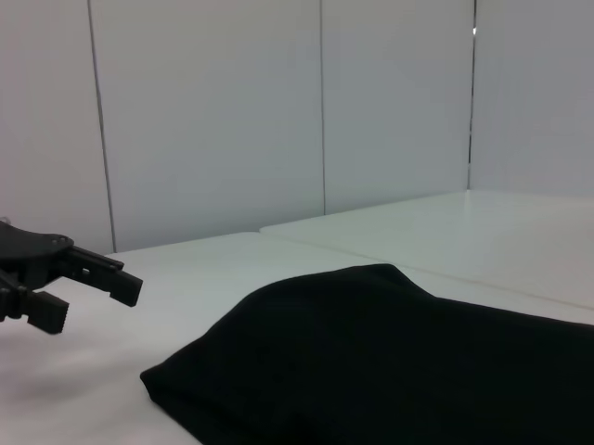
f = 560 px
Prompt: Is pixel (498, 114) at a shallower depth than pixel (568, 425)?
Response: No.

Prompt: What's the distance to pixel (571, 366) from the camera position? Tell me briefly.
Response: Close to 15 inches.

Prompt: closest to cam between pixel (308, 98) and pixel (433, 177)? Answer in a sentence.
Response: That would be pixel (308, 98).

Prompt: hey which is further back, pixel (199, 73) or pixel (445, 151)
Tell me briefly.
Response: Pixel (445, 151).

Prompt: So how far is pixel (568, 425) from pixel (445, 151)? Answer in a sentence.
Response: It comes to 37 inches.

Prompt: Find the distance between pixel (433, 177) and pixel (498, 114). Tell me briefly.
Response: Around 7 inches, point to point.

